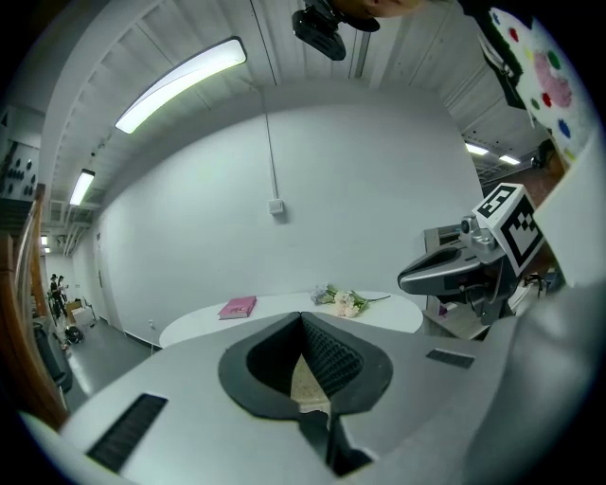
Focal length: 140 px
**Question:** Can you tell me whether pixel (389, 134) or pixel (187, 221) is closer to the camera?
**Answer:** pixel (389, 134)

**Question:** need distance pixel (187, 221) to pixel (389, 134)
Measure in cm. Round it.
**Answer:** 164

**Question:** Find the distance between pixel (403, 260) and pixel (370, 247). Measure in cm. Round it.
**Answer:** 24

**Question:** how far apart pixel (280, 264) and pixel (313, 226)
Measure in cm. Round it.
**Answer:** 31

